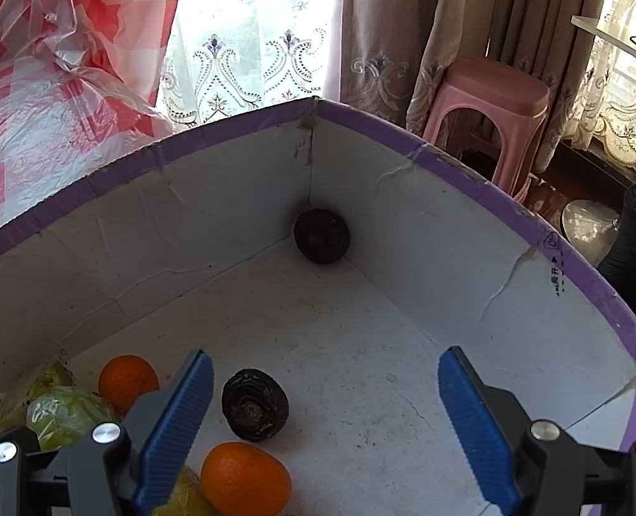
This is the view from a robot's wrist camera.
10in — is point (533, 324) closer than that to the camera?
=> Yes.
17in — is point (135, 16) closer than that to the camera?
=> Yes.
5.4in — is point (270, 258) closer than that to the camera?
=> No.
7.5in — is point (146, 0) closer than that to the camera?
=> No.
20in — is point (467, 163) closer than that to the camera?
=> No.
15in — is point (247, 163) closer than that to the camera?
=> Yes.
